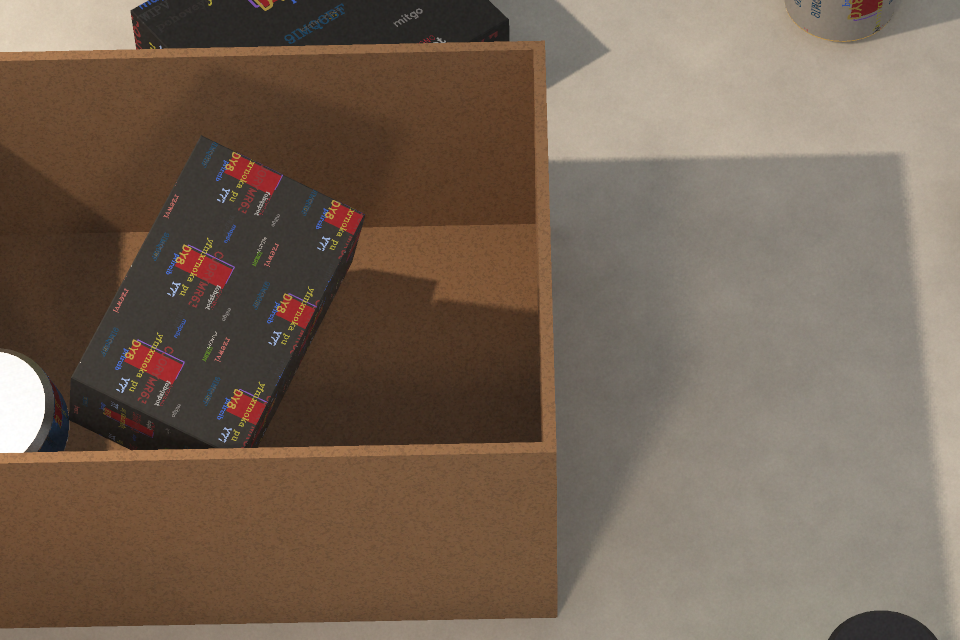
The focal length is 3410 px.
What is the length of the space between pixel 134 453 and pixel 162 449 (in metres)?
0.06

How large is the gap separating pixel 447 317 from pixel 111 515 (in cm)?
30.9

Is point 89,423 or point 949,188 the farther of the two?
point 949,188

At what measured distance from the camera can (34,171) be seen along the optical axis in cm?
212.5

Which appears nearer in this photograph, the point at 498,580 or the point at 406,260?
the point at 498,580

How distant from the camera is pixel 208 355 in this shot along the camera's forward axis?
189.5 centimetres

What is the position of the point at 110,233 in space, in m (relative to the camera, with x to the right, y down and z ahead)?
(-0.236, -0.055, 2.174)

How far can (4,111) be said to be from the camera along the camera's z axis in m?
2.08

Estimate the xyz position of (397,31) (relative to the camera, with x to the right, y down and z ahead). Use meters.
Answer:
(-0.053, -0.186, 2.196)

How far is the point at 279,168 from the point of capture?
212.5 centimetres

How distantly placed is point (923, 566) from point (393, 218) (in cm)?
41.0

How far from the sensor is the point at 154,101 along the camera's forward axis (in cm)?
207.3

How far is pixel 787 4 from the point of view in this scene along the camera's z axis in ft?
7.45

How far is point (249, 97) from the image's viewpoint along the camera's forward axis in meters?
2.07

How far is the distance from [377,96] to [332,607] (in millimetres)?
316

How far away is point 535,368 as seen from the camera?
2103 mm

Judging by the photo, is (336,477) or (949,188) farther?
(949,188)

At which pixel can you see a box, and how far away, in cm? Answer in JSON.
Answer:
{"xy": [215, 308], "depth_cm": 190.4}
